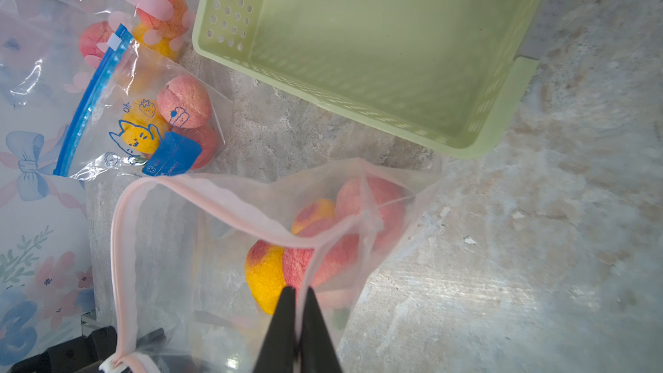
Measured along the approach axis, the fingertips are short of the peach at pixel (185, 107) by 24 cm.
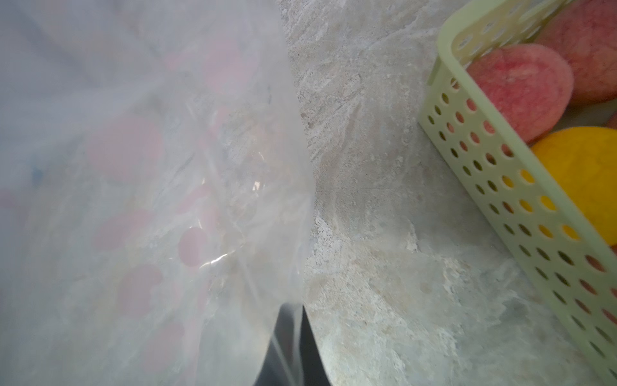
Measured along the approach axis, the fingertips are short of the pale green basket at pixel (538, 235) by 4 cm.
